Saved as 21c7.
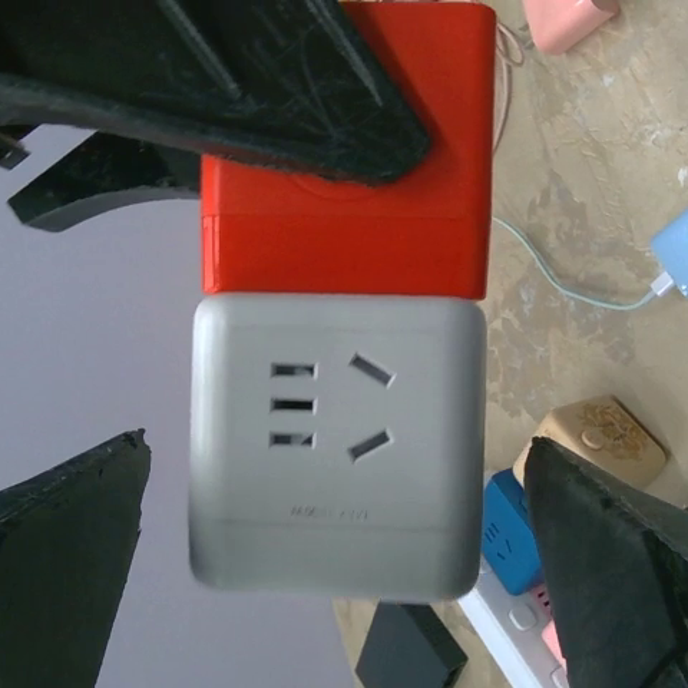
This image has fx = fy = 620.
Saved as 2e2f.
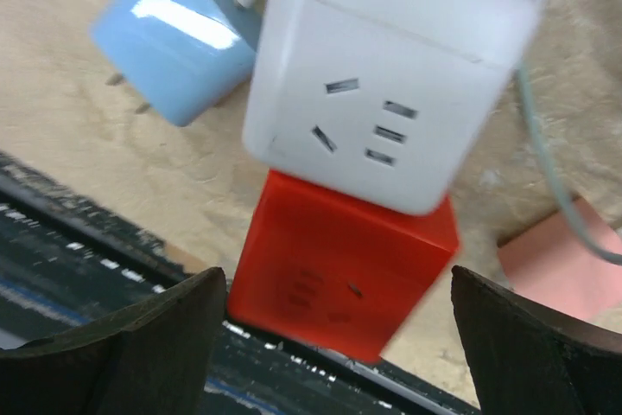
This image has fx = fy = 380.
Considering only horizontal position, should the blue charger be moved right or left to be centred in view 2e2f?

right

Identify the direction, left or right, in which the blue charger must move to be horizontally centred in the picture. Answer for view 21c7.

left

